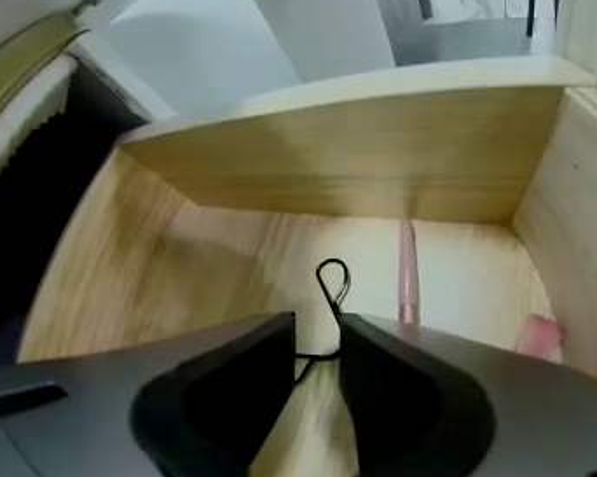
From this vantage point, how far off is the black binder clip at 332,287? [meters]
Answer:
0.162 metres
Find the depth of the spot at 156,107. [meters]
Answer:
0.181 metres
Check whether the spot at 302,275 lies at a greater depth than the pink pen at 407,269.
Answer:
yes
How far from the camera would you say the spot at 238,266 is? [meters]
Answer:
0.201 metres
